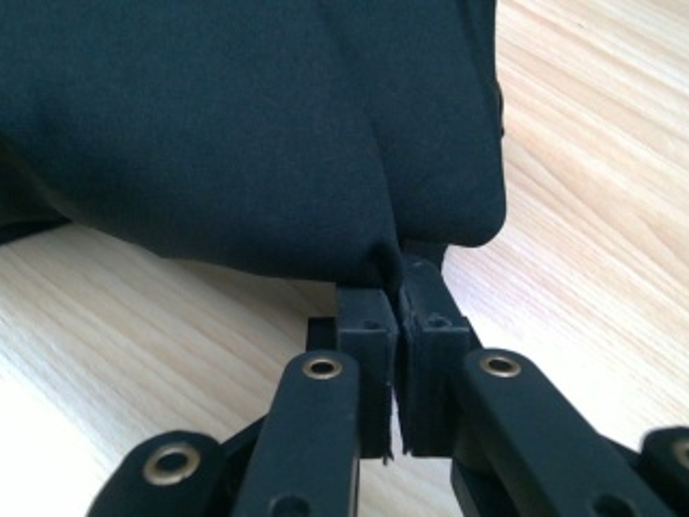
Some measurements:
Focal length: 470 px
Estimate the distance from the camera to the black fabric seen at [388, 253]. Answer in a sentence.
From the viewpoint of this photo, the black fabric seen at [388, 253] is 9.4 cm away.

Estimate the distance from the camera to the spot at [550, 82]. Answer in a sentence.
From the viewpoint of this photo, the spot at [550, 82] is 23.6 cm away.

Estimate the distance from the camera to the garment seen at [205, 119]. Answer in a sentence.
From the viewpoint of this photo, the garment seen at [205, 119] is 10.6 cm away.

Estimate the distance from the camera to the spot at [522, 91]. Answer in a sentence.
From the viewpoint of this photo, the spot at [522, 91] is 22.9 cm away.

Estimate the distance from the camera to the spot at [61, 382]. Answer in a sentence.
From the viewpoint of this photo, the spot at [61, 382] is 13.5 cm away.

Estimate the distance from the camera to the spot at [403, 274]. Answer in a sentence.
From the viewpoint of this photo, the spot at [403, 274] is 9.6 cm away.

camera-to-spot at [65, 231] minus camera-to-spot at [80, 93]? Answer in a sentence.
The distance from the camera to the spot at [65, 231] exceeds that to the spot at [80, 93] by 5.4 cm.

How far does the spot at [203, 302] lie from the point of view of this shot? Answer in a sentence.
Measured from the camera, the spot at [203, 302] is 15.2 cm away.

